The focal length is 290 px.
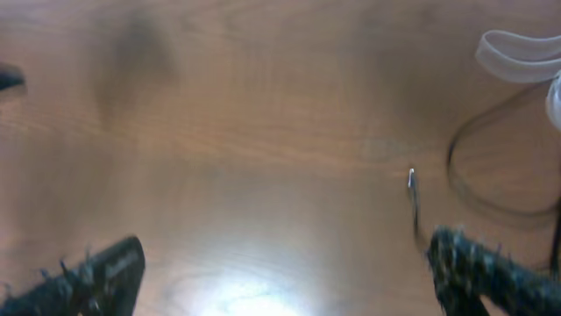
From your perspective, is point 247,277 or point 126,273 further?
point 247,277

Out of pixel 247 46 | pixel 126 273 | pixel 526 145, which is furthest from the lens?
pixel 247 46

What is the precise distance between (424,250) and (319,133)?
22.2cm

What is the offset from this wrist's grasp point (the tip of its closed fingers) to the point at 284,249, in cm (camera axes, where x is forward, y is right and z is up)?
(32.6, 1.0, -10.3)

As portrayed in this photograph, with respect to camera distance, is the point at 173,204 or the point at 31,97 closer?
the point at 173,204

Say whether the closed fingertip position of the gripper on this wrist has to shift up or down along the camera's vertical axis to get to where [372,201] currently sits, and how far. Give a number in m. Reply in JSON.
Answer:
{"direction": "down", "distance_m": 0.030}

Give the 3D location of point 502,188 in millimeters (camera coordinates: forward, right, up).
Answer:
(389, 310, -44)

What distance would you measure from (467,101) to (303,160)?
259 mm

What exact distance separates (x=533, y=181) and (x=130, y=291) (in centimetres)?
49.4

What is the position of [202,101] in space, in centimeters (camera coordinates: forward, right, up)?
(49.4, -13.0, 9.6)

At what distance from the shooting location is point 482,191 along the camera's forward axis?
393 millimetres

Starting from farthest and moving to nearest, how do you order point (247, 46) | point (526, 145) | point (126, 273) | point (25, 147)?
point (25, 147), point (247, 46), point (526, 145), point (126, 273)

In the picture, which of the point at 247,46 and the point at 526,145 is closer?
the point at 526,145

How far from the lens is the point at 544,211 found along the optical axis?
1.232 ft

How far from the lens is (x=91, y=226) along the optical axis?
481mm

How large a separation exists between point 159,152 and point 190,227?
0.141m

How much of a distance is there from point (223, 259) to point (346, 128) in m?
0.276

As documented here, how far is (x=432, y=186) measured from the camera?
0.405 m

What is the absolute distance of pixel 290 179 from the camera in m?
0.441

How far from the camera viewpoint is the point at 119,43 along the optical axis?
550 millimetres

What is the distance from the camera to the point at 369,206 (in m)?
0.413

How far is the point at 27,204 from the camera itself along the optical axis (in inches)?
20.13

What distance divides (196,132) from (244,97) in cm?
10.0

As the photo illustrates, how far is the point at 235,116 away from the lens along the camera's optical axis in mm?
478

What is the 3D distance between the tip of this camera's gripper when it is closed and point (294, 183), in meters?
0.345

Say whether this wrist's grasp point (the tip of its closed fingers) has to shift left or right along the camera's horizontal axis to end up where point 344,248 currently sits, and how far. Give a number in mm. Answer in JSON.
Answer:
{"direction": "right", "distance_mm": 95}

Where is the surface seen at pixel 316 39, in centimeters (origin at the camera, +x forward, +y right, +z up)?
(48.2, 6.6, 19.8)
